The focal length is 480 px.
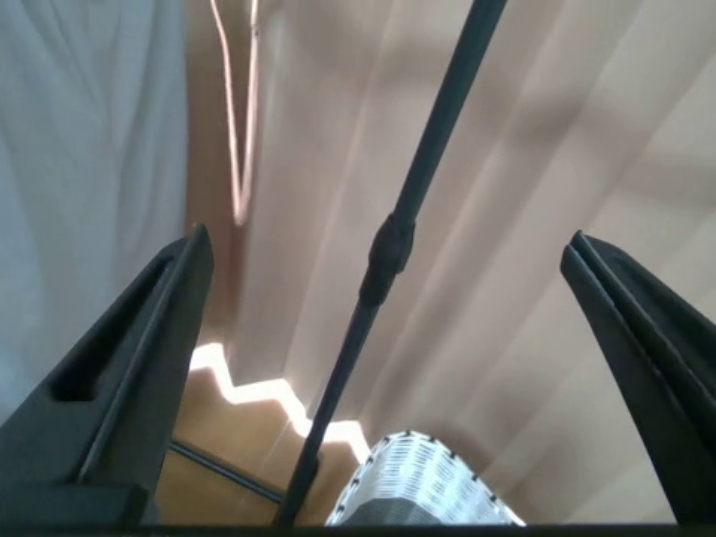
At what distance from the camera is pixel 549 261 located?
0.642m

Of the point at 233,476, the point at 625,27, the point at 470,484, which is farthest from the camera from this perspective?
the point at 233,476

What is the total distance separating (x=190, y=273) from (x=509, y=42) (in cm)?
46.2

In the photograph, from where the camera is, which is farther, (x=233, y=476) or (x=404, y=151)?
(x=233, y=476)

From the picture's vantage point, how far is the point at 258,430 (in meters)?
1.075

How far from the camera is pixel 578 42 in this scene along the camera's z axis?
0.462 m

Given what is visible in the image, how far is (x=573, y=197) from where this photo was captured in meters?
0.574

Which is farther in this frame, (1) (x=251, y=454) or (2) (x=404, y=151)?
(1) (x=251, y=454)

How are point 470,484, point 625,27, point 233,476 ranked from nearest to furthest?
point 625,27 < point 470,484 < point 233,476

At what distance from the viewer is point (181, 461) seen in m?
1.001

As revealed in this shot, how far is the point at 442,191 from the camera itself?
61.5 cm

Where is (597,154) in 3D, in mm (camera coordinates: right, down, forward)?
(263, -125, 533)

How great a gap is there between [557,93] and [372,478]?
0.538 metres

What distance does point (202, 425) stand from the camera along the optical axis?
1058 millimetres

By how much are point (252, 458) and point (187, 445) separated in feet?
0.460

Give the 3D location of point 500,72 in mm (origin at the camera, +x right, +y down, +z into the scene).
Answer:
(147, -202, 499)

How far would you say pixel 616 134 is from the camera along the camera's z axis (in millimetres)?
513

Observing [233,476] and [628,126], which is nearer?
[628,126]

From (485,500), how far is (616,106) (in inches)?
19.08

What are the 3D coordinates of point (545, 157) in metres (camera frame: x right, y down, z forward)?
(0.212, -0.126, 0.550)

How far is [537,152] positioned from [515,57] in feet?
0.369

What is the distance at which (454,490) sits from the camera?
25.72 inches

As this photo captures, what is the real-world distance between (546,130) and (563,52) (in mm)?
83
